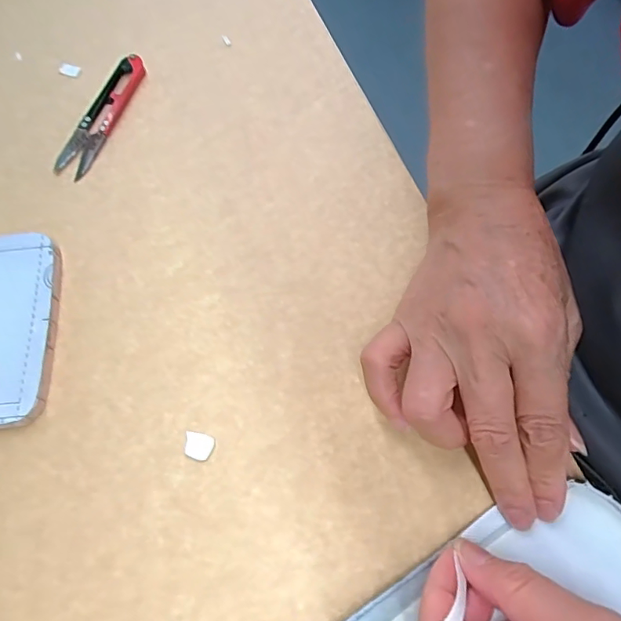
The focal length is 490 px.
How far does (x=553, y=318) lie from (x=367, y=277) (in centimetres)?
11.1

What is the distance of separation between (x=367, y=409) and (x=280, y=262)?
102 mm

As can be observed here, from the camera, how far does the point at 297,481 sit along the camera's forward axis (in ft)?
0.809

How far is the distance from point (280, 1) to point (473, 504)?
0.372 meters

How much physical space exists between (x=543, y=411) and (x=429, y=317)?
0.062 meters

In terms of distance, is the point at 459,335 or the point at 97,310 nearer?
the point at 459,335

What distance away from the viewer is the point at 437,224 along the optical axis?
10.29 inches

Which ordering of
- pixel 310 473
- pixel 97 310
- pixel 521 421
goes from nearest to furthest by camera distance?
pixel 521 421
pixel 310 473
pixel 97 310

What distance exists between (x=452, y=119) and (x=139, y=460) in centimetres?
24.4

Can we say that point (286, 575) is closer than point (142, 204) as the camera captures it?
Yes

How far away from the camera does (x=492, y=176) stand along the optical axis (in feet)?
0.805

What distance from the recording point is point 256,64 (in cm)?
35.3

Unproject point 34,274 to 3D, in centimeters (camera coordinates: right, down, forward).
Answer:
(-16.3, -2.1, 28.7)

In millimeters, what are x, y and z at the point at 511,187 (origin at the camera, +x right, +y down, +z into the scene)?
(100, -61, 242)

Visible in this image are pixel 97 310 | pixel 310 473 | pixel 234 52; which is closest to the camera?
pixel 310 473

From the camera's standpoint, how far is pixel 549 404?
0.677ft

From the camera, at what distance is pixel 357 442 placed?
0.825 ft

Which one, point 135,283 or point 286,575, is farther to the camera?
point 135,283

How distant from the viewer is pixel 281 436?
0.836ft

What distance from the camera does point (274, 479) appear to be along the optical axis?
24.7cm

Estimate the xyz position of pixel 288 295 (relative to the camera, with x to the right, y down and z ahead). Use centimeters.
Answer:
(-1.3, -0.8, 28.5)

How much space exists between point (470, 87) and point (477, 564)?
0.235m

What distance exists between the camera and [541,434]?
21.0 cm
